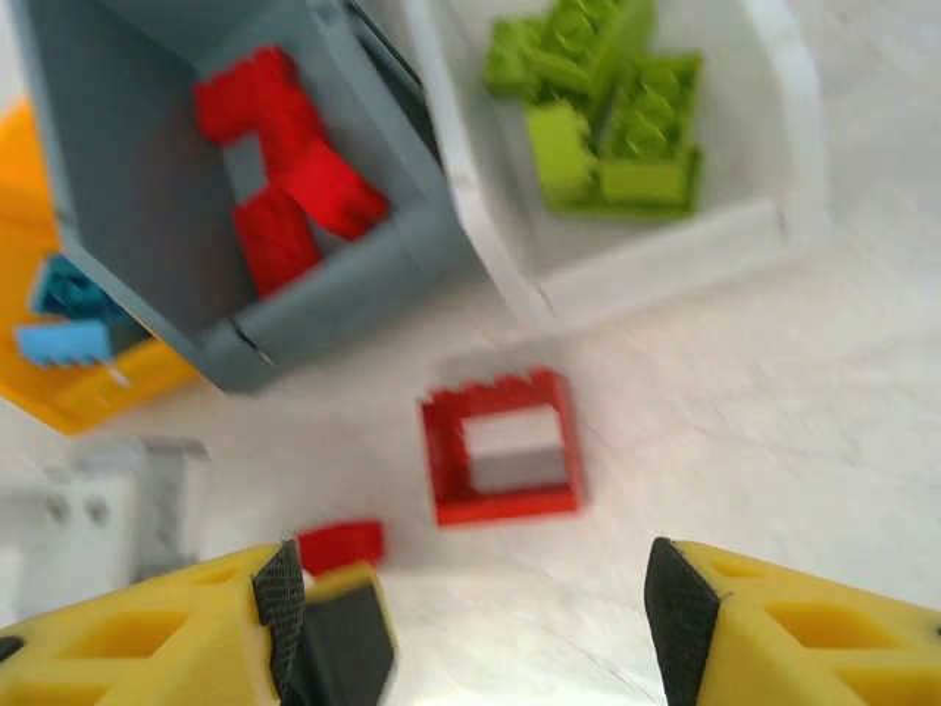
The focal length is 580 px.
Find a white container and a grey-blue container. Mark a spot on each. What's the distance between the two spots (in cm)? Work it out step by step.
White container: at (647, 258), depth ≈ 21.9 cm
Grey-blue container: at (355, 281), depth ≈ 24.9 cm
Offset across the image ≈ 11.7 cm
Depth offset = 24.9 − 21.9 = 3.0 cm
Distance = √(offset across the image² + depth offset²) = √(11.7² + 3.0²) = 12.1 cm
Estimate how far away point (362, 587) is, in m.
0.213
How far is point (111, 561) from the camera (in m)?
0.163
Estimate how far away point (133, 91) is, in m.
0.304
